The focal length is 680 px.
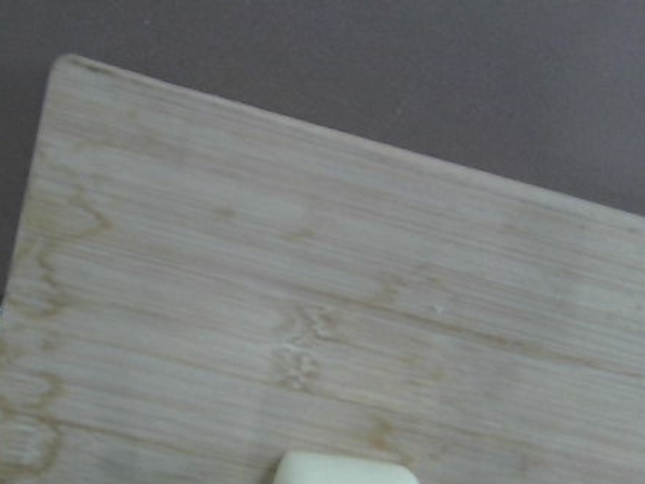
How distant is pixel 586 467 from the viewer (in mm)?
188

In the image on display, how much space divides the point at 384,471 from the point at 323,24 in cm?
11.1

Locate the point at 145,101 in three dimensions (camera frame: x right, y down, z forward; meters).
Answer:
(-0.041, -0.033, 0.157)

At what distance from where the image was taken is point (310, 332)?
0.17m

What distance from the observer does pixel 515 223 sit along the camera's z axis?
0.18 meters

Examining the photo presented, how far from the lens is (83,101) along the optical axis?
0.15 metres

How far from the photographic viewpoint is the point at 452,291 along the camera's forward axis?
17.5 centimetres

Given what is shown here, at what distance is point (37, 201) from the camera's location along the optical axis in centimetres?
15.6

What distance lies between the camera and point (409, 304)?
6.85 inches

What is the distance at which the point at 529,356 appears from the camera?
0.594ft

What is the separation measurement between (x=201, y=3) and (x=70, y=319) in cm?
8.3

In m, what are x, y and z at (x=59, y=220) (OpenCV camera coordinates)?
(-0.062, -0.005, 0.158)

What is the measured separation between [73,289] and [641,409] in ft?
0.50

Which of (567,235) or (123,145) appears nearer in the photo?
(123,145)

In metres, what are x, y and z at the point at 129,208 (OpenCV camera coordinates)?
(-0.046, -0.008, 0.160)

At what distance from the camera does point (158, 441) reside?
0.554 feet

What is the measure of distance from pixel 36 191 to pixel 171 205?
0.03 m

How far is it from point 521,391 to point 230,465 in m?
0.08

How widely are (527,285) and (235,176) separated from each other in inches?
3.12
